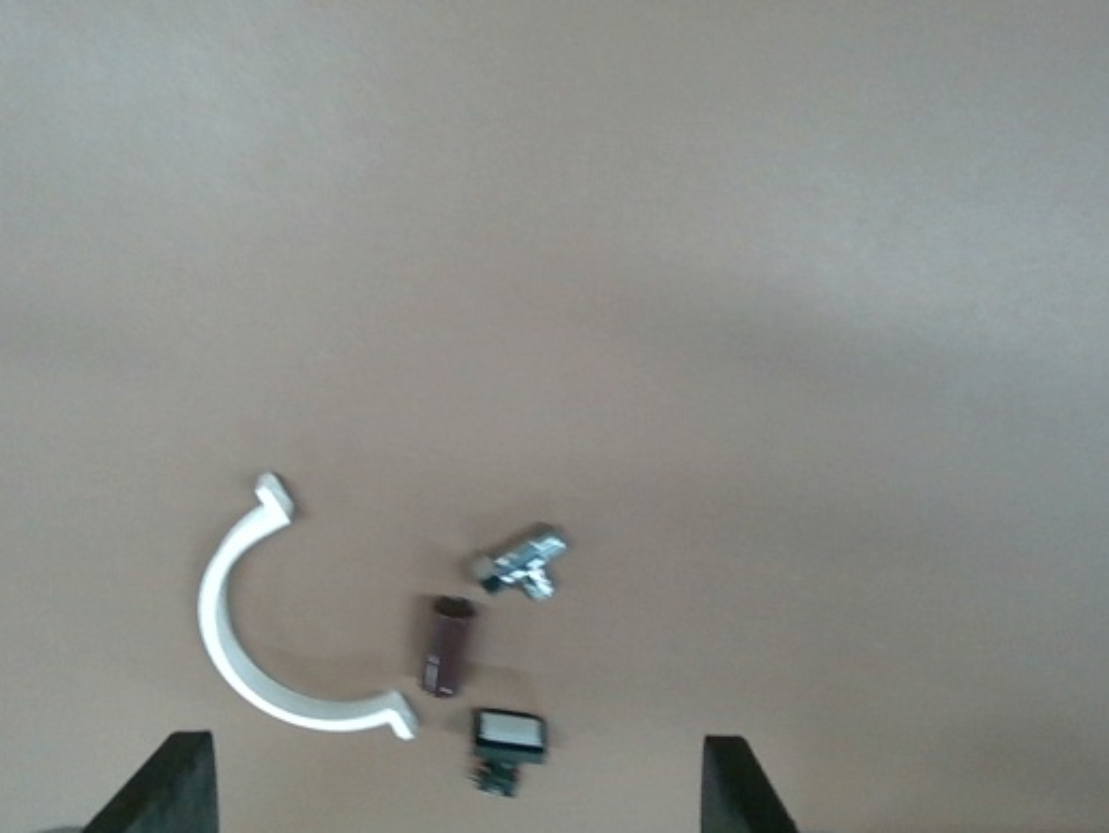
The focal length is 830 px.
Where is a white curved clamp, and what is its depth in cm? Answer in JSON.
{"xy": [286, 705], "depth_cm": 55.3}
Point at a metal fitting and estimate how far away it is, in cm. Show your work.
Pixel: (520, 561)
Edges: (488, 589), (568, 548)
Span in pixels = √((568 - 488)² + (589 - 548)²) = 90 px
Real span ≈ 5.7 cm
Distance from the camera = focal length · real span / span in pixels = 830 · 5.7 / 90 = 52.6 cm
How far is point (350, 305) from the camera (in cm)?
49.2
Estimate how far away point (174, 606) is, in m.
0.55
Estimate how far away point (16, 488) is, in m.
0.52
